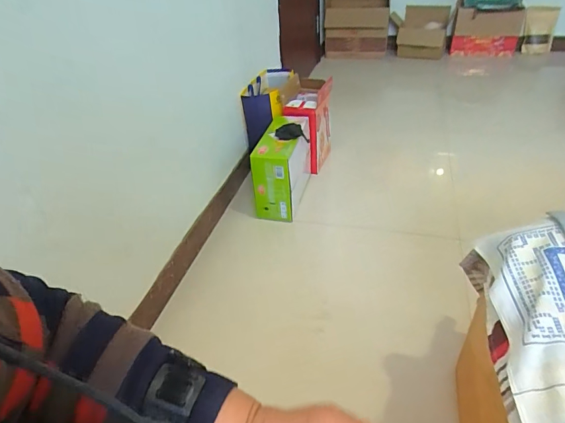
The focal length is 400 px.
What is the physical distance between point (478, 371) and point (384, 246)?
0.518 metres

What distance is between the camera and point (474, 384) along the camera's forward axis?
0.702 m

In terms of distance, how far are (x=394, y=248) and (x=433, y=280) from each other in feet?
0.495

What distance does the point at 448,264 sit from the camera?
1105mm

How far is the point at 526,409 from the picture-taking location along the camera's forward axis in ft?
1.404

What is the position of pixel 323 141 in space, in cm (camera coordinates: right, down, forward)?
(14.9, -25.5, 146.1)

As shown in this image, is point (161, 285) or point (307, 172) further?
point (307, 172)

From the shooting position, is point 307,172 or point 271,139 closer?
point 271,139

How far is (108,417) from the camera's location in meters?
0.282

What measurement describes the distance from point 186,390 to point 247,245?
969mm

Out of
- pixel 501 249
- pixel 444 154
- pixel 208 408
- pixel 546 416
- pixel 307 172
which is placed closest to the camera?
pixel 208 408

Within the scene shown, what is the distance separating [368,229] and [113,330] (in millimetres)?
1000

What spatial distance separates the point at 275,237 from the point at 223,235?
16.7cm

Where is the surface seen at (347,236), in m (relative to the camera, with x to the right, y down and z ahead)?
(0.193, 0.076, 1.193)

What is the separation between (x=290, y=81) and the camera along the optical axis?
150.0cm

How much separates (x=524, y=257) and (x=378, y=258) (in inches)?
23.27

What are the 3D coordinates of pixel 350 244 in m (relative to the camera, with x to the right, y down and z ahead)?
(0.199, 0.096, 1.170)

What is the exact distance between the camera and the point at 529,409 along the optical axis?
0.426m

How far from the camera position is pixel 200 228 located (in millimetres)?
1207

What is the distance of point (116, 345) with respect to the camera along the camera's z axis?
308 millimetres

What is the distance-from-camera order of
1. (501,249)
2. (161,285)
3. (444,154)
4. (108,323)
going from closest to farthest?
(108,323), (501,249), (161,285), (444,154)

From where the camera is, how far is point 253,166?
1.215m

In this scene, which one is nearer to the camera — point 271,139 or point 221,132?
point 221,132
